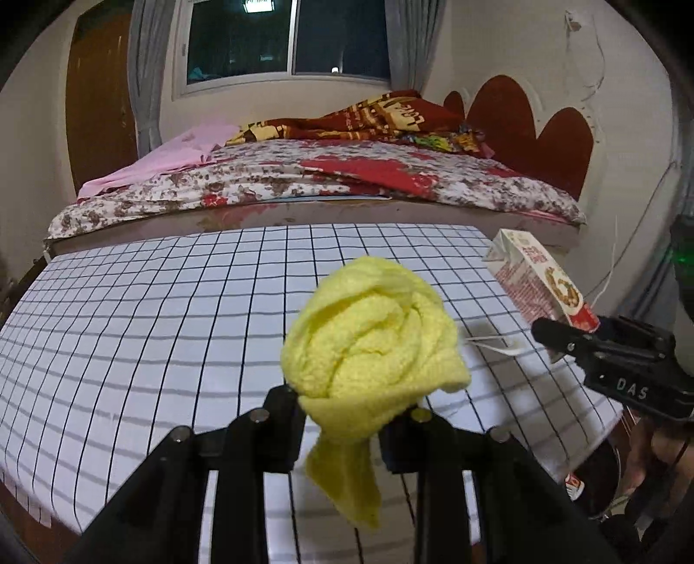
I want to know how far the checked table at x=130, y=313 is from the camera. Roughly 29.4cm
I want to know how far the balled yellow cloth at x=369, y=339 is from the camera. Roughly 8.0cm
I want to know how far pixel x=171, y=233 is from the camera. Roughly 50.8cm
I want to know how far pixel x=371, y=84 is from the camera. Roughly 149.5cm
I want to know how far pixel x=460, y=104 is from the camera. Roughly 134.6cm
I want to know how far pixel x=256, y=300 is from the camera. Roughly 33.6cm
